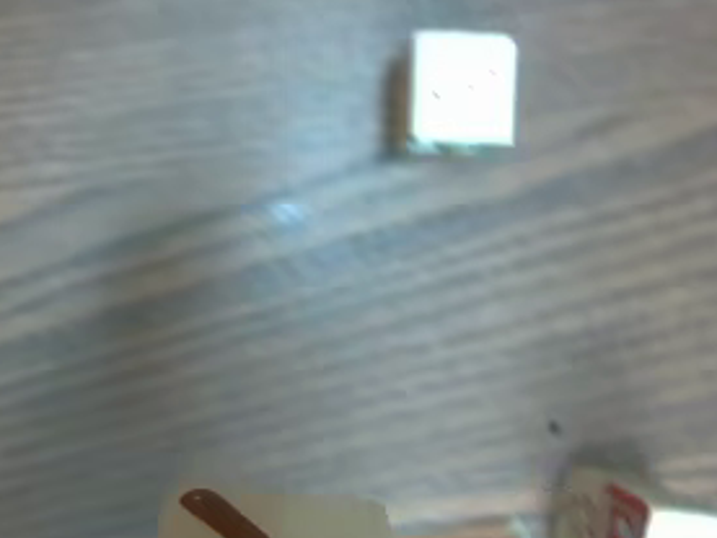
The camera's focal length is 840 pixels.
Comparing the surface at (443, 89) and the surface at (713, 381), the smaller distance from the camera belongs to the surface at (443, 89).
From the viewpoint of this photo, the surface at (353, 156) is 28.1 cm away.
Seen from the camera, the surface at (293, 236) lies at a depth of 27.9 cm.
The surface at (322, 345) lies at roughly 28.1 cm from the camera.
The distance between the lens and the surface at (622, 14) is 29.5 cm.
Measured from the camera, the surface at (645, 534) is 23.6 cm away.
The Euclidean distance from the surface at (622, 14) to the surface at (293, 236) measures 12.9 cm.
